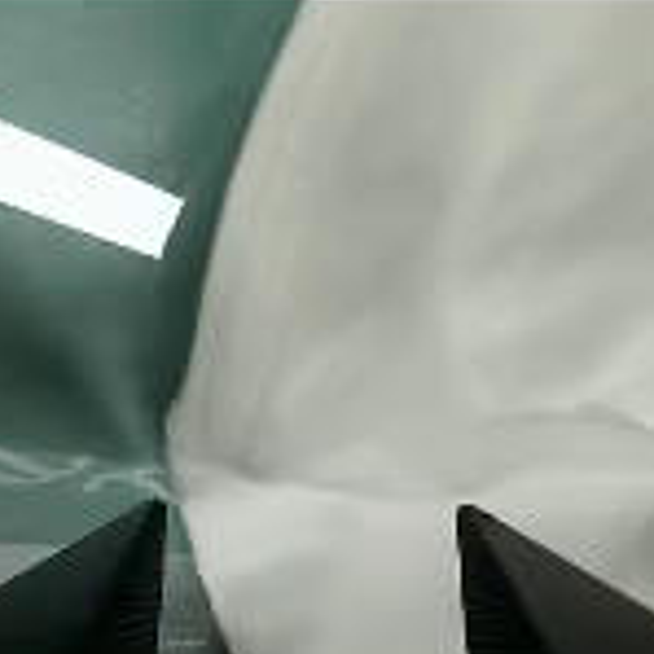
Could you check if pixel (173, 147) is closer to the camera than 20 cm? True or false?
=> true
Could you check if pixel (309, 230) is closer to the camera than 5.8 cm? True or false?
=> false
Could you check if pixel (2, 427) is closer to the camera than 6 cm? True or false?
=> false
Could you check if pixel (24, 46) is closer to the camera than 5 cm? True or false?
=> false
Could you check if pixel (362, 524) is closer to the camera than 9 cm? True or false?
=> false
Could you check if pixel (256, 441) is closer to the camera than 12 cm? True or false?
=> false
